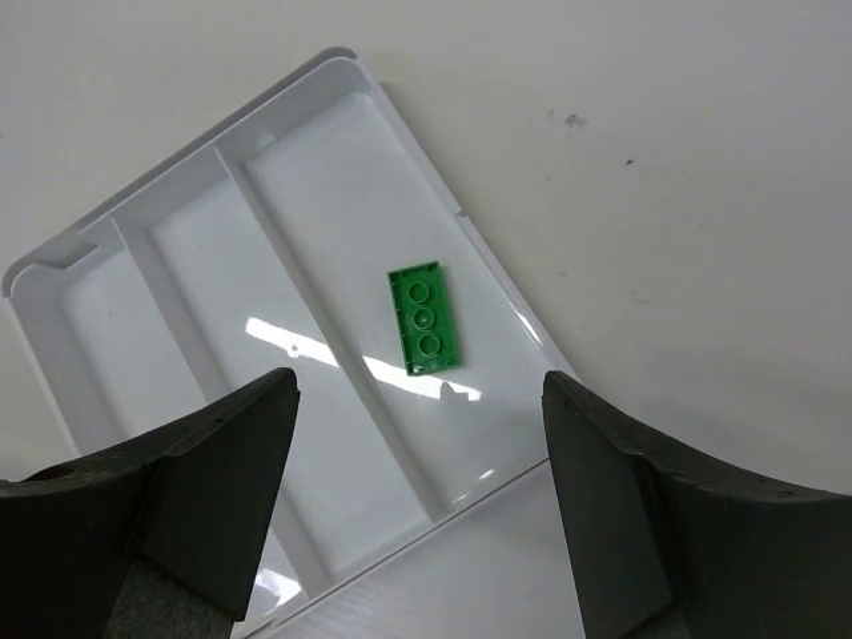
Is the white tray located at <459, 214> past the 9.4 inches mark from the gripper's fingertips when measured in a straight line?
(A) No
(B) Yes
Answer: A
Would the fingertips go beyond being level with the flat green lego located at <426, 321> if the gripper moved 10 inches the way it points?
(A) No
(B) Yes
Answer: B
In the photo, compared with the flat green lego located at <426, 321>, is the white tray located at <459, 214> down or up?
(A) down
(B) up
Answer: B
